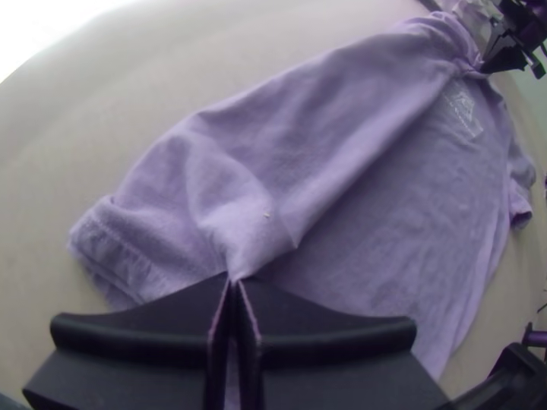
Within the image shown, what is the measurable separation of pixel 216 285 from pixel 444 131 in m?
0.289

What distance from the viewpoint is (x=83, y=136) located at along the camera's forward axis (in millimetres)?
152

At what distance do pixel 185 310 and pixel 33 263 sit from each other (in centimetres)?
16.1

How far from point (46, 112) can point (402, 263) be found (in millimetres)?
319

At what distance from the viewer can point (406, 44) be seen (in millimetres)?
229

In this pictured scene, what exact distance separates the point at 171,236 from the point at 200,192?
0.098ft

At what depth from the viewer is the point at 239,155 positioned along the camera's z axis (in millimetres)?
164

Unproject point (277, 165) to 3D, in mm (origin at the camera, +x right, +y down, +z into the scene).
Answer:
(3, -25, 170)

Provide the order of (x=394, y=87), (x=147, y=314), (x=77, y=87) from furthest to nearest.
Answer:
(x=394, y=87) → (x=77, y=87) → (x=147, y=314)

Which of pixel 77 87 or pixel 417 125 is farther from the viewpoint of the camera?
pixel 417 125

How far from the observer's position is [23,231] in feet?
0.411

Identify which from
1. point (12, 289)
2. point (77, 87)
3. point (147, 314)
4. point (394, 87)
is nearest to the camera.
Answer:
point (147, 314)

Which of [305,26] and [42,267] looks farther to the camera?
[305,26]

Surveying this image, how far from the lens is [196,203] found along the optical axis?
0.471 feet

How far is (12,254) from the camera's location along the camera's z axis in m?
0.118

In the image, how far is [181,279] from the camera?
0.135m

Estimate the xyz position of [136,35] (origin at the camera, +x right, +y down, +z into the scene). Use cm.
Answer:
(-12.0, -16.1, 18.1)

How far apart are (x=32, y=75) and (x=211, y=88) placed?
0.618 feet

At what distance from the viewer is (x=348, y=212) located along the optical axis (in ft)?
0.614

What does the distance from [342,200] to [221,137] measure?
0.096 m

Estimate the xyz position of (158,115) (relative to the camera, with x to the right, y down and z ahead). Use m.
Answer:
(-0.082, -0.067, 0.169)

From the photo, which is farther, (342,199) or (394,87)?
(394,87)

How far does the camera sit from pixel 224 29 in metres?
0.203
